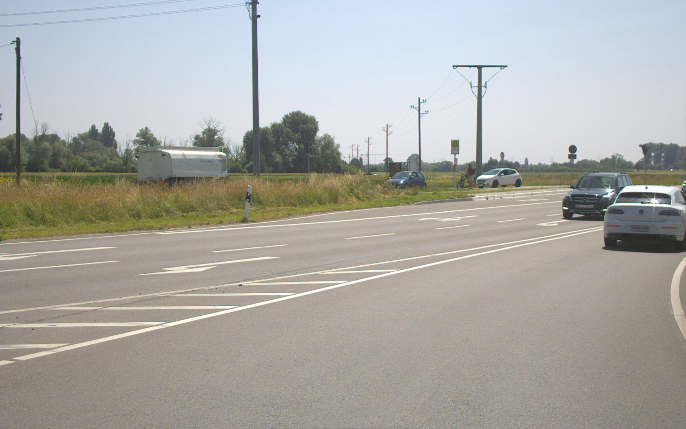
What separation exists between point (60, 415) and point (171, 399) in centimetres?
97

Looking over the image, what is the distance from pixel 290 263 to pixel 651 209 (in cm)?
949

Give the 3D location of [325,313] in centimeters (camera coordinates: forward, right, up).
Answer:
(1374, -17, -115)

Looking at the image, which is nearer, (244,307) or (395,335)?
(395,335)

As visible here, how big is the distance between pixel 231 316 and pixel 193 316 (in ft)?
1.32

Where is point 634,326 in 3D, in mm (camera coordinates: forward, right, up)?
(13580, 3255, -1277)

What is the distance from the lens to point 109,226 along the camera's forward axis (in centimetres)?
2971

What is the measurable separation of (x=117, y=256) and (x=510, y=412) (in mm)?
13372

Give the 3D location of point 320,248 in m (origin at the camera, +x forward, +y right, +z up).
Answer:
(24.56, -0.40, -0.76)

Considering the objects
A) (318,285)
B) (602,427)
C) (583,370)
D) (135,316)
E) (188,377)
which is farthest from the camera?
(318,285)

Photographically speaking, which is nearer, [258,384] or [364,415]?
[364,415]

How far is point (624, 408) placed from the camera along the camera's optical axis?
28.5 ft

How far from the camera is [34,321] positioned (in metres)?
12.2

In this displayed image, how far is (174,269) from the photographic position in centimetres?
1891

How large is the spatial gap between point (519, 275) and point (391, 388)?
10800 mm

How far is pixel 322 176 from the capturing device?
58.2 metres

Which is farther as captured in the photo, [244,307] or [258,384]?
[244,307]

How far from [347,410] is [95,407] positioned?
1666 mm

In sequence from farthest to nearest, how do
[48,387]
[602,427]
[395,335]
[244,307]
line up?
[244,307] > [395,335] > [48,387] > [602,427]

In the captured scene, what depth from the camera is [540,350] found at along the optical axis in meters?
11.3

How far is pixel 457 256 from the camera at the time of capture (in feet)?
77.3

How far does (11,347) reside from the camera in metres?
10.3

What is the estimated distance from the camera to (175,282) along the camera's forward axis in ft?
54.3
